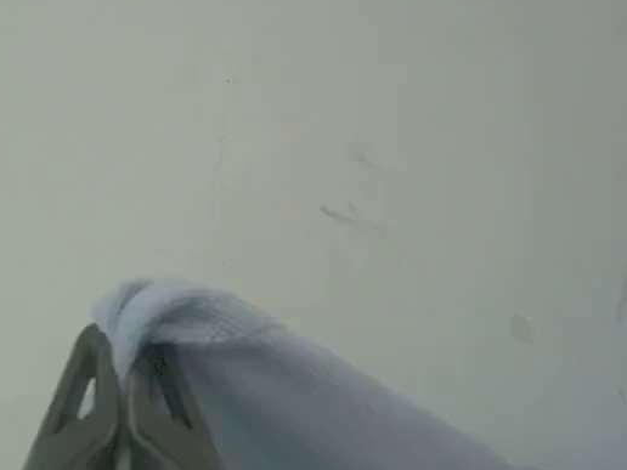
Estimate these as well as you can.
How much distance separates the camera from the point at (292, 177)?
A: 478mm
B: 270mm
C: 152mm
D: 86mm
B

Is the point at (74, 169) in excess of 320mm from the lens?
A: No
B: Yes
A

Guess how far the point at (311, 114) is from the lens.
A: 273mm
B: 157mm
A

I'd like the distance from the camera to the point at (587, 323).
A: 349mm
B: 667mm
A

